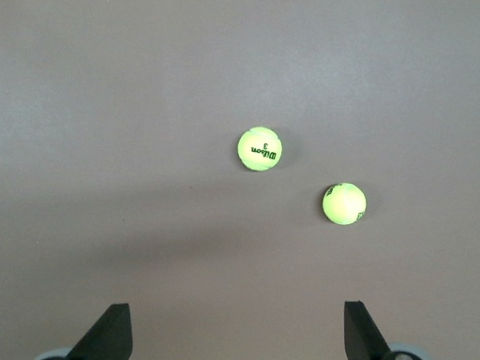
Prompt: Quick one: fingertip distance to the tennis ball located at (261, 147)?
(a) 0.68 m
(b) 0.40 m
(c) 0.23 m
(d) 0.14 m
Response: (b) 0.40 m

